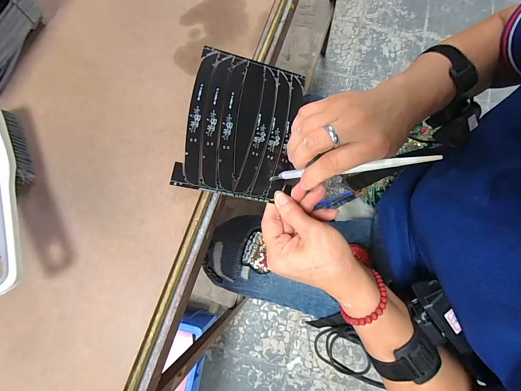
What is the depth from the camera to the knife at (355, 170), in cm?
23.1
